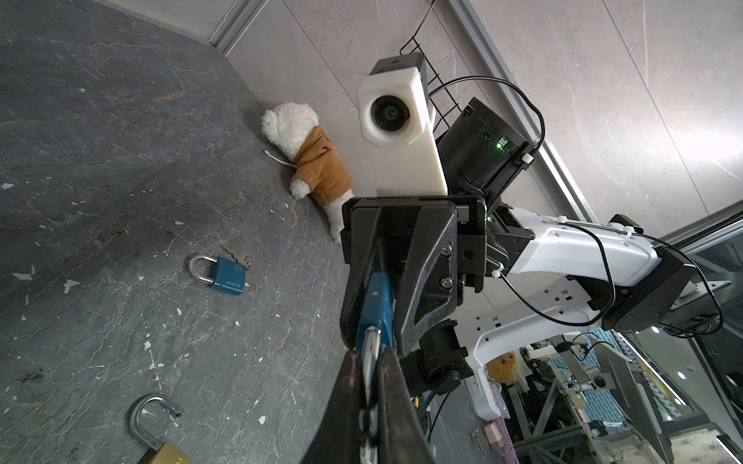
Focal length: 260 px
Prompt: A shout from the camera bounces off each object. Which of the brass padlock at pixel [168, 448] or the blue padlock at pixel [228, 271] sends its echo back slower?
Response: the blue padlock

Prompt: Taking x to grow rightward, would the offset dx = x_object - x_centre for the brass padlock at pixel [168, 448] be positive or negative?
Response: negative

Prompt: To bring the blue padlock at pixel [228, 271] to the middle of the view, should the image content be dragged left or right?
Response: right

